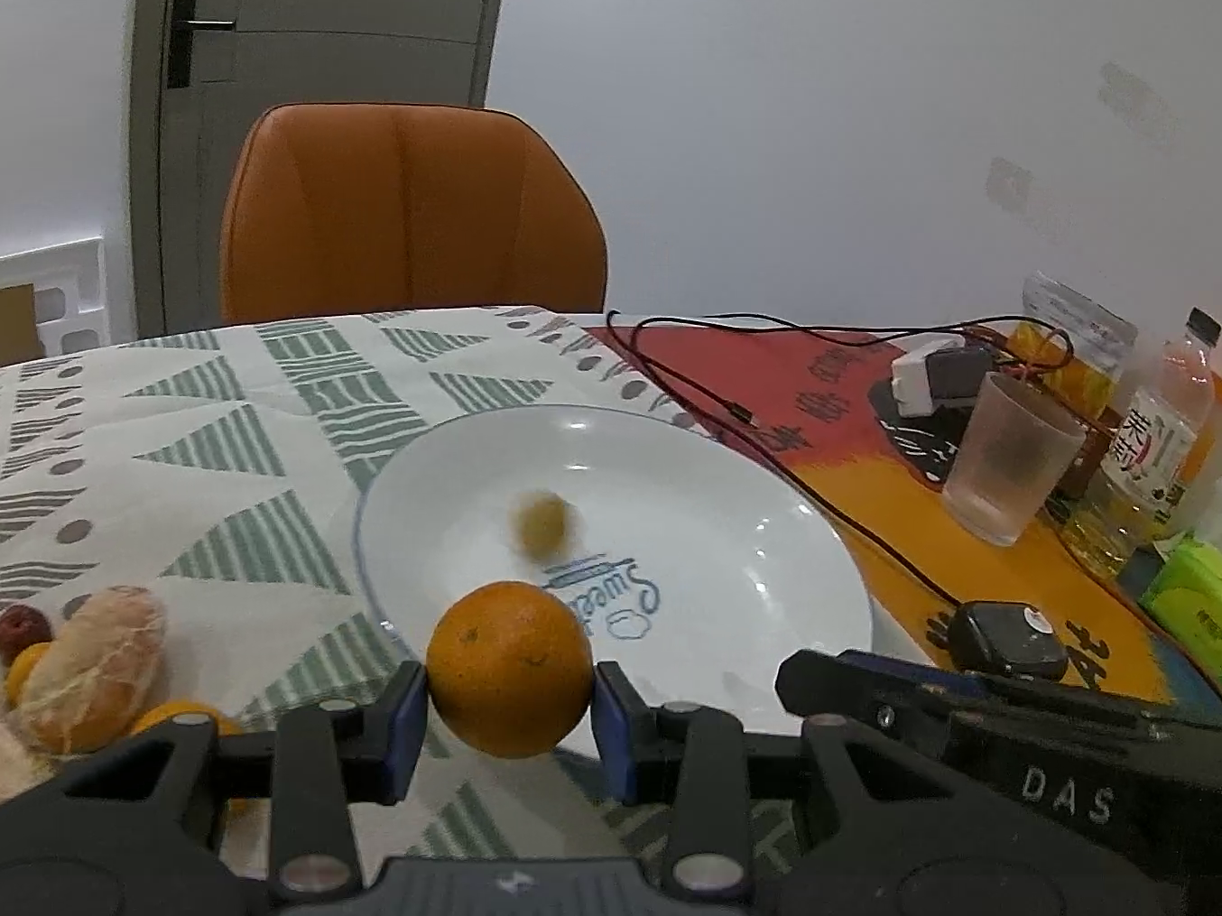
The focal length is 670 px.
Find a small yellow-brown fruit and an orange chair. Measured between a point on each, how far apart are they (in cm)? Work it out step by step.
Small yellow-brown fruit: pixel (543, 525), depth ≈ 28.5 cm
Orange chair: pixel (412, 214), depth ≈ 73.0 cm
Difference across the image ≈ 38.4 cm
Depth difference = 73.0 - 28.5 = 44.5 cm
Distance = sqrt(difference across the image^2 + depth difference^2) = sqrt(38.4^2 + 44.5^2) = 58.8 cm
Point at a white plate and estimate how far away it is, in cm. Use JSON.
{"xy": [746, 494], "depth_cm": 31.0}
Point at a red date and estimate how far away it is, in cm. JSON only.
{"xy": [22, 631], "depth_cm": 19.3}
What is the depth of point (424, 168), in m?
0.714
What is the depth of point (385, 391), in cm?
39.6
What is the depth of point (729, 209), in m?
0.962
